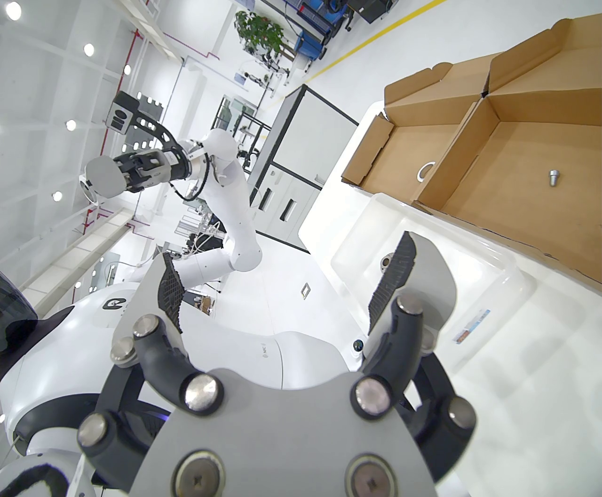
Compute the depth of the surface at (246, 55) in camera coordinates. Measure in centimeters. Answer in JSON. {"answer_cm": 458.5}
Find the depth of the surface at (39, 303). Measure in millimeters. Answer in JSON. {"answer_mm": 3891}
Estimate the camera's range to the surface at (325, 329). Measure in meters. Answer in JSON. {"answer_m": 1.771}
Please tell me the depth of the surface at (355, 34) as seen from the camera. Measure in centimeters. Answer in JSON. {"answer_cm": 322.3}
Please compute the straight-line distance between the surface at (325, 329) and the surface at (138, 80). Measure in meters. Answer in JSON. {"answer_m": 6.527}
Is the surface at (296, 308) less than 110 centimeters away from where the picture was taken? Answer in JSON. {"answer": false}
